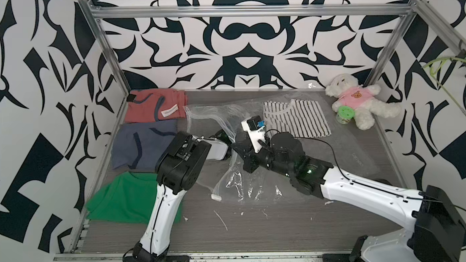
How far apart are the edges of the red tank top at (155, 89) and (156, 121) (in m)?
0.175
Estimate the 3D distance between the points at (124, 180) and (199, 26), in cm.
64.8
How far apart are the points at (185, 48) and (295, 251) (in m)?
0.872
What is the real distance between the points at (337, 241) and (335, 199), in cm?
36.0
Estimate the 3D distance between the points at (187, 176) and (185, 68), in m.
0.690
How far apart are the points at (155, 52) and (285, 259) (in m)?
0.937
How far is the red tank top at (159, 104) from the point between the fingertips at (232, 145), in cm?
51.2
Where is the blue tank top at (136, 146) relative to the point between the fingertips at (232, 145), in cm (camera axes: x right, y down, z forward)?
-38.1, 3.3, 24.9
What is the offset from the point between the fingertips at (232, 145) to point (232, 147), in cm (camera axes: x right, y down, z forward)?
0.2, 0.6, -0.5
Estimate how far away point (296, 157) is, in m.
0.576
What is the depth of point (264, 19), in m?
0.987
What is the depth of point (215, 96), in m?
1.208
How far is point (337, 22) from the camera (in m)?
1.001
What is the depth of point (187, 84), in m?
1.236
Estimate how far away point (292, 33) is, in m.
1.036
